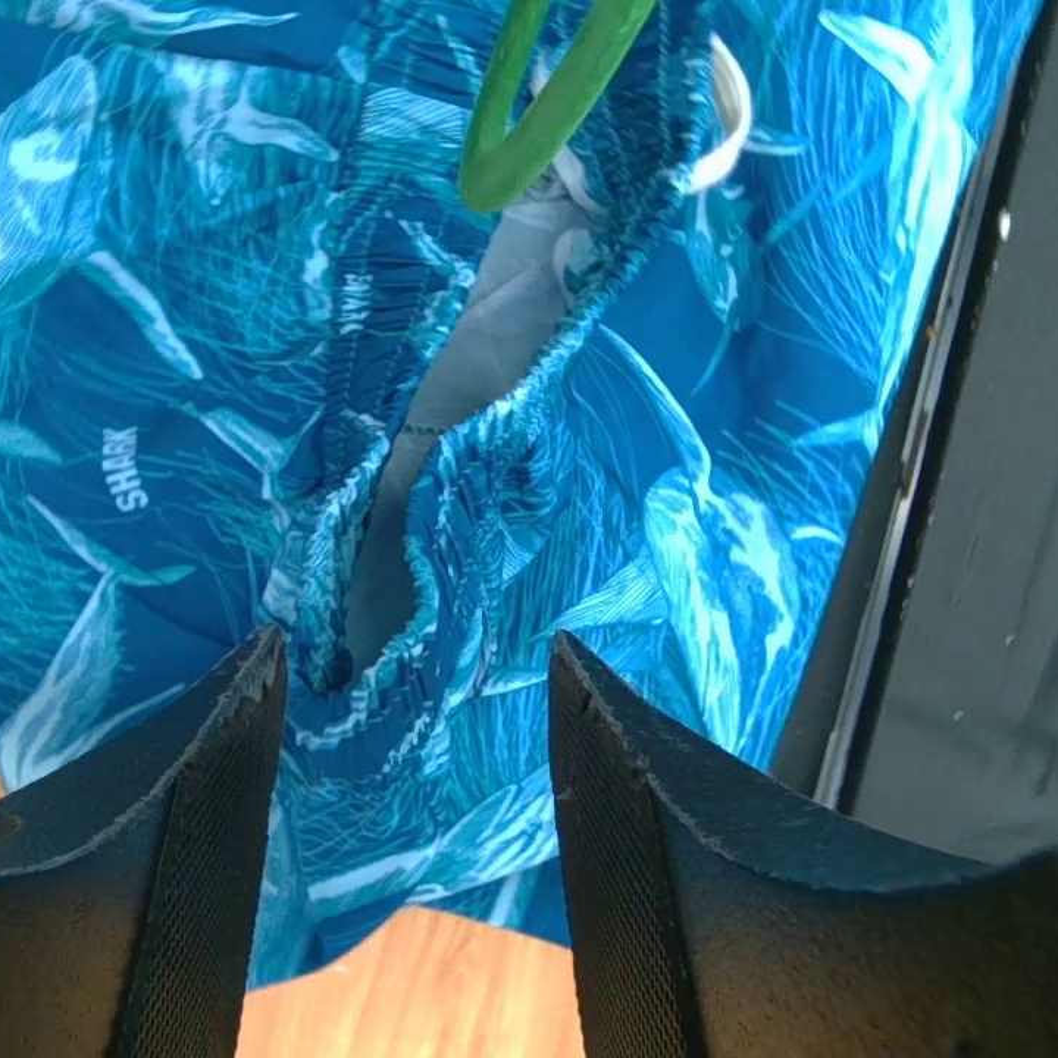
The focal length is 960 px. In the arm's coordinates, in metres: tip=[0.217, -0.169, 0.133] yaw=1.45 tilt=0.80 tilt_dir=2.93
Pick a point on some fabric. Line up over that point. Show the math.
Fabric: at (235, 443)
Going straight down, the gripper lands at: (387, 588)
Error right in the picture ~ -0.037 m
Error up in the picture ~ 0.035 m
Picture right, in the arm's axes = (cos(yaw), sin(yaw)) = (cos(1.45), sin(1.45)) = (0.121, 0.993)
Picture up, in the arm's axes = (-sin(yaw), cos(yaw)) = (-0.993, 0.121)
Move = error right * picture right + error up * picture up = -0.037 * (0.121, 0.993) + 0.035 * (-0.993, 0.121) = (-0.039, -0.033) m
Goal = tip + move = (0.217, -0.169) + (-0.039, -0.033) = (0.178, -0.202) m
Length of the move = sqrt((-0.039)**2 + (-0.033)**2) = 0.051 m
Lined up before moving (within 0.02 m)? 0.051 >= 0.02, so no
